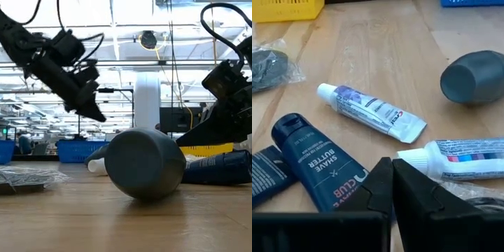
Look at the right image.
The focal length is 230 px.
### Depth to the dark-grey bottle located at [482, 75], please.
~7.1 inches

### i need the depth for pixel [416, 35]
~13.5 inches

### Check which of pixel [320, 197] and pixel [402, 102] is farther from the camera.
pixel [402, 102]

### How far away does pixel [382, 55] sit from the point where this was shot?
~11.8 inches

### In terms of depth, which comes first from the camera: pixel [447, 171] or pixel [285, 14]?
pixel [447, 171]

